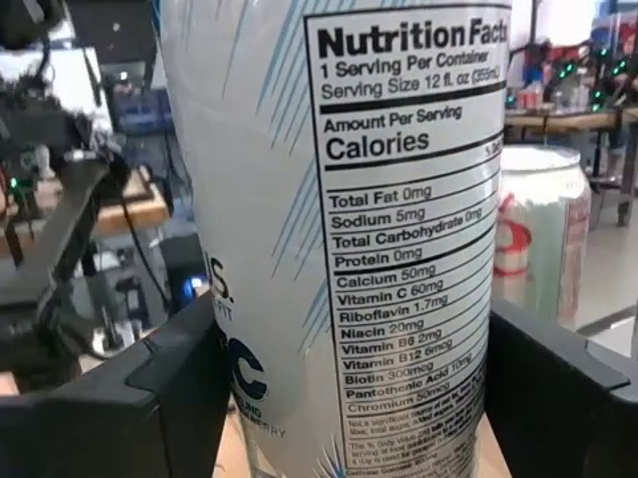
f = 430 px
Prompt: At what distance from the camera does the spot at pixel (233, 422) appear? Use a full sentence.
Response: The camera is separated from the spot at pixel (233, 422) by 17 inches.

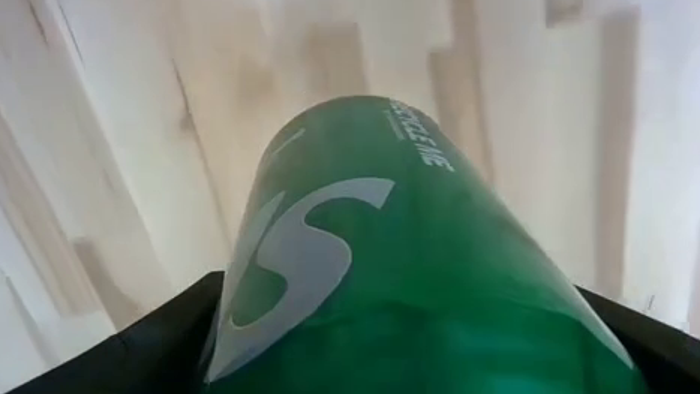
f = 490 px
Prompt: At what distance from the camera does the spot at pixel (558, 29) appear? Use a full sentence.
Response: The camera is separated from the spot at pixel (558, 29) by 9 inches.

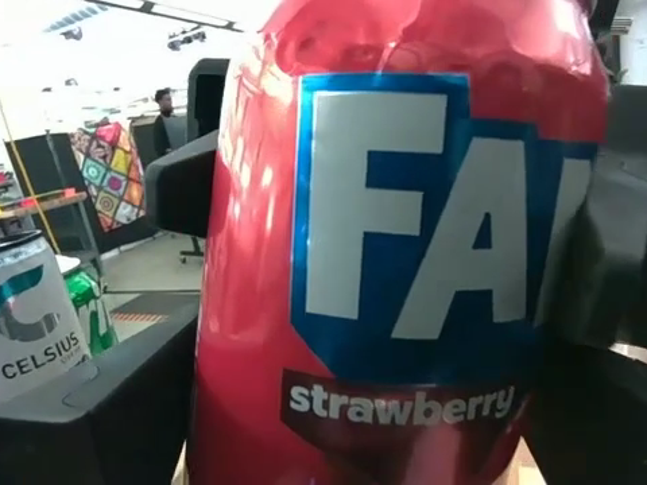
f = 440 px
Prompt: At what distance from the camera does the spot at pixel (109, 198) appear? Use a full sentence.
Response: The camera is separated from the spot at pixel (109, 198) by 202 inches.

